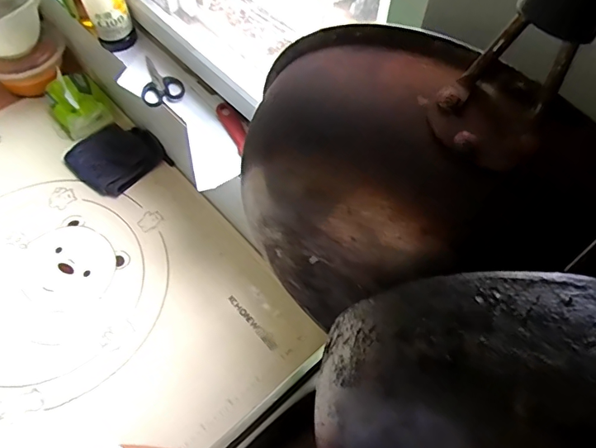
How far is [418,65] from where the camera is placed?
232 mm

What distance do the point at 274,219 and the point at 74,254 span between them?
0.628 metres

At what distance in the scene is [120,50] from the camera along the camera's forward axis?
805 millimetres

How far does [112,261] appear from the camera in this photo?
80.3 centimetres

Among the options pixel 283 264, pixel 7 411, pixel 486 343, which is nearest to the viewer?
pixel 486 343

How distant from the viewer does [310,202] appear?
271mm

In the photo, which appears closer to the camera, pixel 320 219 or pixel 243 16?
pixel 320 219

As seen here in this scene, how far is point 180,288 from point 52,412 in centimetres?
24.8

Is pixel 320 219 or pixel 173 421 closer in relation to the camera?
pixel 320 219

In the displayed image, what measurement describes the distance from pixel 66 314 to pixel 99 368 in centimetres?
11.1

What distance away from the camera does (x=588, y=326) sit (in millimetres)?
149

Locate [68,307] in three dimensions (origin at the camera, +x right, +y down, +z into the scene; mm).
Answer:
(-366, 132, 770)

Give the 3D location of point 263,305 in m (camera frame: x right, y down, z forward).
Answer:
(-0.055, 0.131, 0.776)

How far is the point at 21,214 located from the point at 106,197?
0.458ft

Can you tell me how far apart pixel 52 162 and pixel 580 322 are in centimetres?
95.1

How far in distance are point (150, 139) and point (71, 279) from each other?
30.7 cm

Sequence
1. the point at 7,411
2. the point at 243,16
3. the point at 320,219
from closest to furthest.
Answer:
the point at 320,219, the point at 7,411, the point at 243,16

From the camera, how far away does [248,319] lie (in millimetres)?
758

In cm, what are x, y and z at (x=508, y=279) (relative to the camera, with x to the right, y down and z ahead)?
(7.6, 2.0, 17.2)

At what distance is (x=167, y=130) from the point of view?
2.863 feet

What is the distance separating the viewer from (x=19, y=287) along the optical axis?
0.779 metres

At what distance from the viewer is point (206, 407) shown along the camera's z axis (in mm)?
686

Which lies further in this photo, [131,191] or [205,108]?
[131,191]
